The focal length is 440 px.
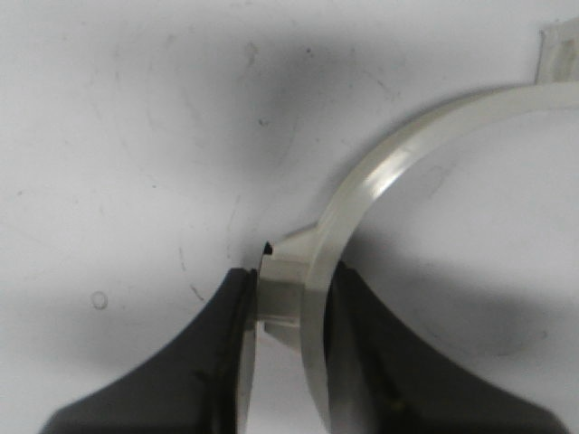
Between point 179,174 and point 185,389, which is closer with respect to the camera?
point 185,389

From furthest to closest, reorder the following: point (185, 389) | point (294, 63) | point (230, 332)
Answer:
point (294, 63) → point (230, 332) → point (185, 389)

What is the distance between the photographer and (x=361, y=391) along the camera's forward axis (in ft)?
0.254

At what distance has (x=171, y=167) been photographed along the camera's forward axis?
0.411 ft

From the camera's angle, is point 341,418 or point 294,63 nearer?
point 341,418

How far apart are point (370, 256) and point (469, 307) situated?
0.108 feet

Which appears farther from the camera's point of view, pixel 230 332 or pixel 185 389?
pixel 230 332

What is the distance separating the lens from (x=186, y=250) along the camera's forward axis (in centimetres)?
12.9

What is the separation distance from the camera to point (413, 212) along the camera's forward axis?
126mm

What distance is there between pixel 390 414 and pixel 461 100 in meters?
0.085

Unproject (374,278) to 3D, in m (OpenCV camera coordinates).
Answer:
(0.025, 0.024, 0.130)

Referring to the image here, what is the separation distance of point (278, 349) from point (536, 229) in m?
0.082

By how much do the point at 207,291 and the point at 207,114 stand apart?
0.052 meters

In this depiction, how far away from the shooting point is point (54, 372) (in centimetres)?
13.7

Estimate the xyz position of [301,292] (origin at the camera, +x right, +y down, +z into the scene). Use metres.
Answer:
(0.003, 0.026, 0.122)

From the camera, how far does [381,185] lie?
11.5 cm

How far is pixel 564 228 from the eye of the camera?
126 mm

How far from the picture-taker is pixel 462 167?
124 millimetres

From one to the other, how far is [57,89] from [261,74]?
2.19 inches

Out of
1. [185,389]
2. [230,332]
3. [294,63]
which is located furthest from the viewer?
[294,63]

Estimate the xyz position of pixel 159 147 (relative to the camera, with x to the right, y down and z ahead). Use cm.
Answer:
(-3.7, -1.4, 12.4)

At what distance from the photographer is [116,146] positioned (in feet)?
0.408

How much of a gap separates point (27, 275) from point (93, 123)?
0.163ft
